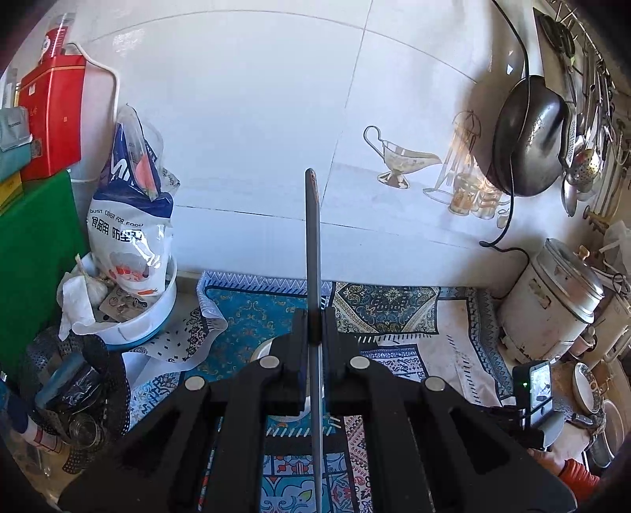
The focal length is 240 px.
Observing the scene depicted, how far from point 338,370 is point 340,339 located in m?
0.019

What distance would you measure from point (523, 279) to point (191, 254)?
727 millimetres

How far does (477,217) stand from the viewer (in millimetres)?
389

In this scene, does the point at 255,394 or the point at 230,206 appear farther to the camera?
the point at 230,206

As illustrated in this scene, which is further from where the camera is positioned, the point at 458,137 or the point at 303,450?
the point at 458,137

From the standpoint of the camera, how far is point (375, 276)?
0.444 m

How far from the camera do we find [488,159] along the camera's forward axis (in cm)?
32.1

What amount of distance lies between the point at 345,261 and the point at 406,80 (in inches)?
12.10

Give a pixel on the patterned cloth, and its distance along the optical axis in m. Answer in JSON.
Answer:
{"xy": [379, 300], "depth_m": 0.455}

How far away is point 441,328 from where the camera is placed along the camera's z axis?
1.540ft

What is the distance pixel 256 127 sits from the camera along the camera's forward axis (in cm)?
27.9

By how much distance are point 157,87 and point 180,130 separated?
79 mm

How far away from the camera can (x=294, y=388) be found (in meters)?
0.072

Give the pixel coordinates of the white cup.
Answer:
[263,349]

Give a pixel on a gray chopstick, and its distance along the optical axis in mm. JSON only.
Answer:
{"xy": [312, 245], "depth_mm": 125}

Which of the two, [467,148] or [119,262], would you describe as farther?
[467,148]

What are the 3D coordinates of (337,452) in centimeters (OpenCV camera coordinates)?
(2.8, 26.0, 23.9)

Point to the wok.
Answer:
(529, 134)

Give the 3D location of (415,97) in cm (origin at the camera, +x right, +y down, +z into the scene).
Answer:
(13.9, -21.9, 26.5)

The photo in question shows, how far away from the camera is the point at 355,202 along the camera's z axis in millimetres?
356

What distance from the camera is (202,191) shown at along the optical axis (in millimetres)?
320
